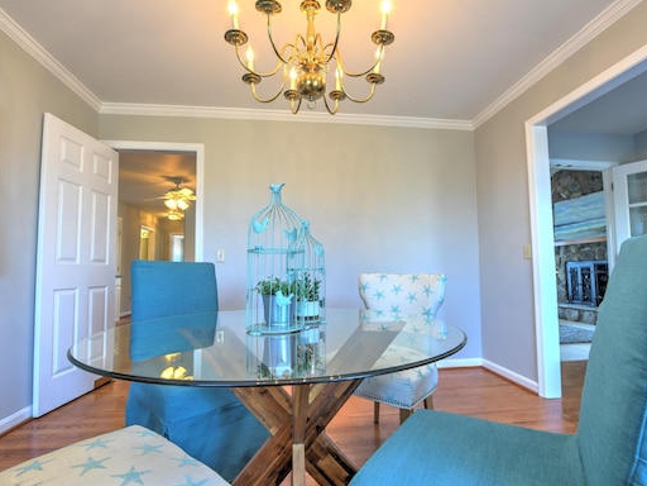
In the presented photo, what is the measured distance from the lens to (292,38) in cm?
230

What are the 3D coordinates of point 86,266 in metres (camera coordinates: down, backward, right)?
(0.18, -2.74, -1.79)

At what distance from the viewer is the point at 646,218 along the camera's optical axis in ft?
11.4

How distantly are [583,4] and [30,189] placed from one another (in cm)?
344

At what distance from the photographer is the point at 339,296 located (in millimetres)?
3254

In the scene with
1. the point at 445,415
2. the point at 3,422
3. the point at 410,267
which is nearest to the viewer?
the point at 445,415

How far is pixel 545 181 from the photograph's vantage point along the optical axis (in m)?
2.62

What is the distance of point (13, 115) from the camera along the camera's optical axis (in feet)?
7.20

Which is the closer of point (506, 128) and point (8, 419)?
point (8, 419)

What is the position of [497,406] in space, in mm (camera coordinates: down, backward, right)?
(1080, -2343, 1146)

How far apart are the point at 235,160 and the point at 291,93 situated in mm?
1510

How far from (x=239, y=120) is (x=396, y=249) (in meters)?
1.84

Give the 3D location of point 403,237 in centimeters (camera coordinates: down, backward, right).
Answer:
(-5, -338, 75)

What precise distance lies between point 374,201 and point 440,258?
2.70 feet

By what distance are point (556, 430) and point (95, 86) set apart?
3894mm

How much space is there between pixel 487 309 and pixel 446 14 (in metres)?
2.40

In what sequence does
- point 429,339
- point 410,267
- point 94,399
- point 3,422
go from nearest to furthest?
point 429,339, point 3,422, point 94,399, point 410,267

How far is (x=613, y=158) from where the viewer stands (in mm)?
3807

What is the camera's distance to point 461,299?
3.38m

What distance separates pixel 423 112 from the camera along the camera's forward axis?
3.31 meters

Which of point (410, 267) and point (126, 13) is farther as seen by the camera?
point (410, 267)

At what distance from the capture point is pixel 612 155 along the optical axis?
12.5 feet
